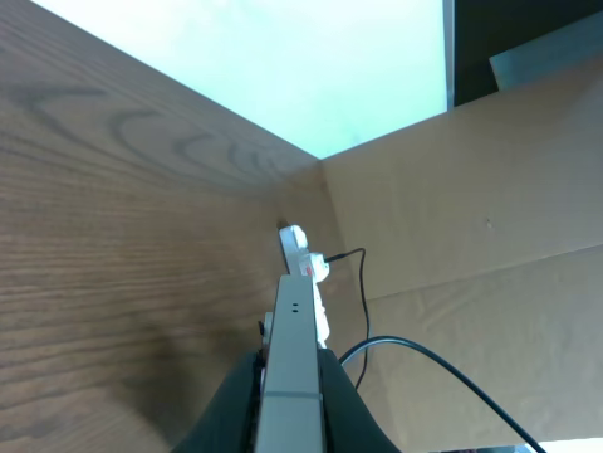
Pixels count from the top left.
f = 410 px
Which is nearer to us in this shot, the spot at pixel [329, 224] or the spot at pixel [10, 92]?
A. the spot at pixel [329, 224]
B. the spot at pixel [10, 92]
B. the spot at pixel [10, 92]
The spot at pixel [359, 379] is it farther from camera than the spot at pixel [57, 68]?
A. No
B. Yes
B. Yes
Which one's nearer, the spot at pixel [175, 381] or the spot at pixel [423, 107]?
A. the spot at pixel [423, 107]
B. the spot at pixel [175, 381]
B. the spot at pixel [175, 381]
